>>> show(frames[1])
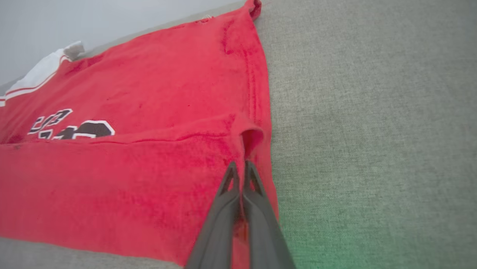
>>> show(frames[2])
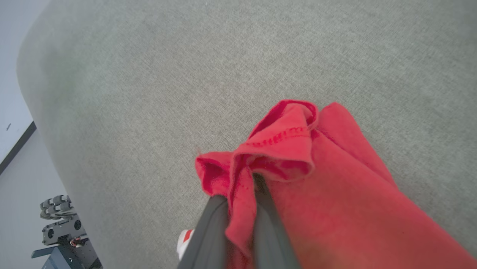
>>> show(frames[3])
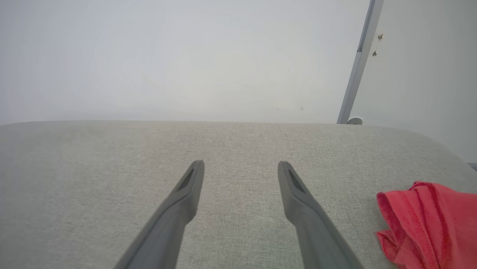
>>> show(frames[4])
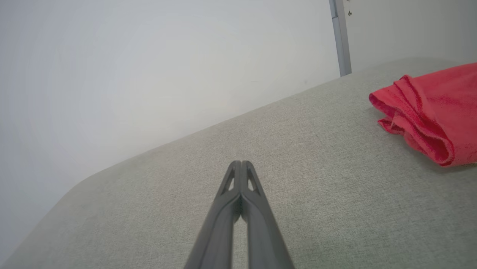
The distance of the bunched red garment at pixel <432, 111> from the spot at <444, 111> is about two centimetres.
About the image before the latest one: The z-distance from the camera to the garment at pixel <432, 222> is fifteen centimetres.
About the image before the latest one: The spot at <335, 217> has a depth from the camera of nineteen centimetres.
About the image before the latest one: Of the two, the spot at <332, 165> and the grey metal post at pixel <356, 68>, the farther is the grey metal post at pixel <356, 68>.
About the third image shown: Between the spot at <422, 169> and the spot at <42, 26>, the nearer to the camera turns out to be the spot at <422, 169>.
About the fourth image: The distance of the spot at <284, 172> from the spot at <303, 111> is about fifteen centimetres.
